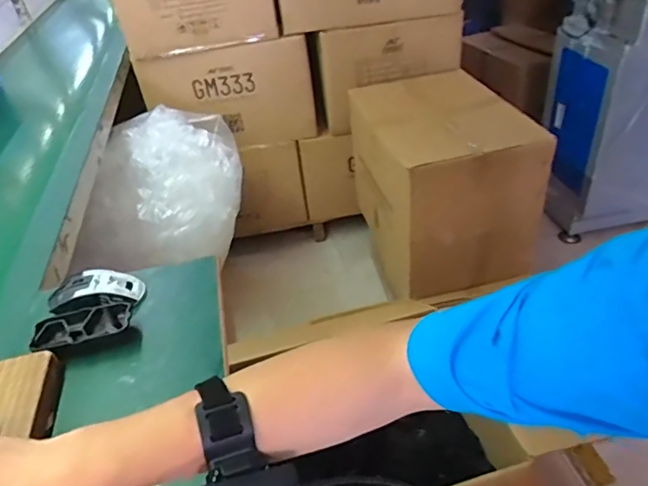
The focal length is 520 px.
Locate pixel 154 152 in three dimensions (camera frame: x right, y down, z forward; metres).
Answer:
(-0.425, -0.227, 1.294)

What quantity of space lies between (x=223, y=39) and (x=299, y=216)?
673 mm

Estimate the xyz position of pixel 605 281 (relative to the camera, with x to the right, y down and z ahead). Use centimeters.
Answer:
(16.6, 2.3, 30.5)

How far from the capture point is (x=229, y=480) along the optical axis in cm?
35.0

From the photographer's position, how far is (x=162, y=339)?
609mm

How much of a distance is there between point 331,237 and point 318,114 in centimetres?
48.6

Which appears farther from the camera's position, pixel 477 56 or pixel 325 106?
pixel 477 56

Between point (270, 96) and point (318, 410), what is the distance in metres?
1.387

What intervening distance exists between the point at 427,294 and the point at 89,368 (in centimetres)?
94.1

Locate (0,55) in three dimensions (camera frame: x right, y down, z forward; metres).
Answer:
(-1.325, -0.767, 2.117)

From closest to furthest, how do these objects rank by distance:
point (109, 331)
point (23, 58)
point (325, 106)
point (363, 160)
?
point (109, 331), point (363, 160), point (325, 106), point (23, 58)

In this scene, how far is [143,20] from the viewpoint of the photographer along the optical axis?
55.78 inches

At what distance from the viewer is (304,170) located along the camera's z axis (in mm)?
1809

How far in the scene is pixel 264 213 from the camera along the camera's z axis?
187.7cm

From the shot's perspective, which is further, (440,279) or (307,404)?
(440,279)

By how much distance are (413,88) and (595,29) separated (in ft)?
2.394

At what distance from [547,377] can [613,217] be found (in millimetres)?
1968

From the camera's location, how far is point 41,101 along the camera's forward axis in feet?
7.535

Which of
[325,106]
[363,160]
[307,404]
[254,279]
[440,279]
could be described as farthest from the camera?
[254,279]

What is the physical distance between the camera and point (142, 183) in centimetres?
126.8

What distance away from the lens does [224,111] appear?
1644 millimetres

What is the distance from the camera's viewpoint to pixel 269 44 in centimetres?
152.2

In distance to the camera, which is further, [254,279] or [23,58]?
[23,58]
